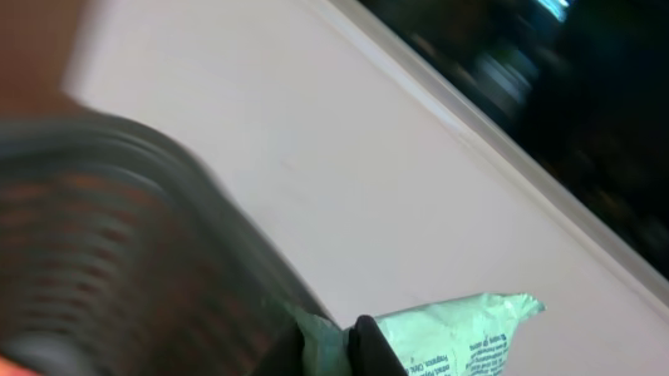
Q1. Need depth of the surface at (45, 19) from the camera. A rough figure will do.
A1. 52 cm

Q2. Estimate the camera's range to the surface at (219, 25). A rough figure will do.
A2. 51 cm

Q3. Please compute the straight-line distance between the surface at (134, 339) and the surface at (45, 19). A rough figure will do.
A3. 45 cm

